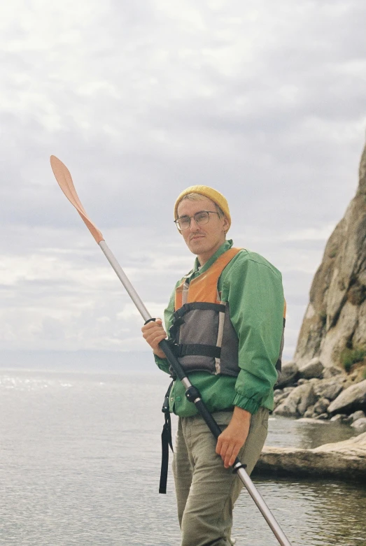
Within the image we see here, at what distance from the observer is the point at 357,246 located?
32406mm

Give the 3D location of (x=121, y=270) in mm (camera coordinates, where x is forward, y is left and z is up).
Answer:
(4465, 390, 13)

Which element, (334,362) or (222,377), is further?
(334,362)

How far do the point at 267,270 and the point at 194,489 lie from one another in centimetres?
117

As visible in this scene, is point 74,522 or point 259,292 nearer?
point 259,292

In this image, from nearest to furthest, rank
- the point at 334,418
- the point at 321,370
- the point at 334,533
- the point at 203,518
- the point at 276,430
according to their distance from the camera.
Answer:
the point at 203,518 → the point at 334,533 → the point at 276,430 → the point at 334,418 → the point at 321,370

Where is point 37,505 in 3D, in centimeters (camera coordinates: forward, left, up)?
(814, 168, -269)

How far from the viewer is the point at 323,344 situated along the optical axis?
34719 millimetres

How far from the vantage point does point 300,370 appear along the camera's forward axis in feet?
99.8

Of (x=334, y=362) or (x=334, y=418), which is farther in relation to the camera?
(x=334, y=362)

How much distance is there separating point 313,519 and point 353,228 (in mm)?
27336

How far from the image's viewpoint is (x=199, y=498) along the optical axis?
11.4ft

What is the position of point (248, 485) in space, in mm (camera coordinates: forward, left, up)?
(3488, -326, -1054)

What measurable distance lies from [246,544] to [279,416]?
17.9 m

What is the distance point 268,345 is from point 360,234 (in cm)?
3011

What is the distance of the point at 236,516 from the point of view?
7.23 metres

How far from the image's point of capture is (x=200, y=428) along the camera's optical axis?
12.0 feet

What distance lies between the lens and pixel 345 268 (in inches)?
1299

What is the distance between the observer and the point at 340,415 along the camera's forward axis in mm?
21438

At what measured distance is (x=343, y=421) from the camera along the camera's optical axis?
2078cm

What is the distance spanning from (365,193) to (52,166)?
3042 cm

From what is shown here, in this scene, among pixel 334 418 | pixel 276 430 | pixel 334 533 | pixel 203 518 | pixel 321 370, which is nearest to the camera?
pixel 203 518

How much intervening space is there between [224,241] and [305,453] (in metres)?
5.70
